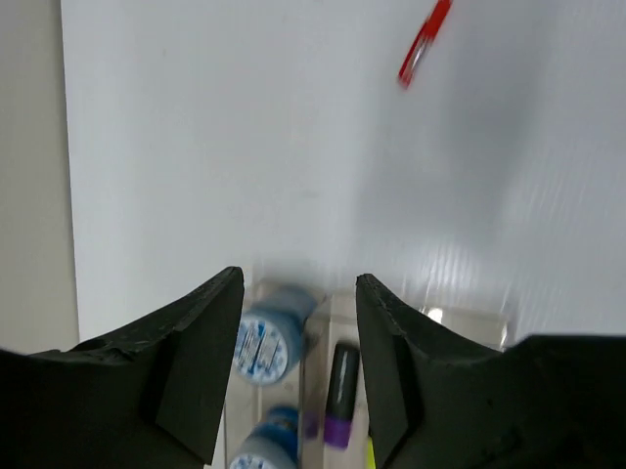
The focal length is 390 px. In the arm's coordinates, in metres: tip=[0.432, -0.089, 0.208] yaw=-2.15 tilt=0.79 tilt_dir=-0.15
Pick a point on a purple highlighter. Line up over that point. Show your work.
Purple highlighter: pixel (339, 396)
Where the gripper would land: (397, 220)
Error right in the image ≈ -0.043 m
Error up in the image ≈ -0.167 m
Image right, in the arm's axes = (cos(yaw), sin(yaw)) = (cos(-2.15), sin(-2.15)) = (-0.547, -0.837)
Image up, in the arm's axes = (-sin(yaw), cos(yaw)) = (0.837, -0.547)
Move = error right × image right + error up × image up = -0.043 × (-0.547, -0.837) + (-0.167) × (0.837, -0.547) = (-0.116, 0.127) m
Target = tip + move = (0.432, -0.089) + (-0.116, 0.127) = (0.316, 0.038) m
Length of the move = √((-0.116)² + 0.127²) = 0.172 m
Lined up before the move (within 0.02 m)? 0.172 ≥ 0.02, so no
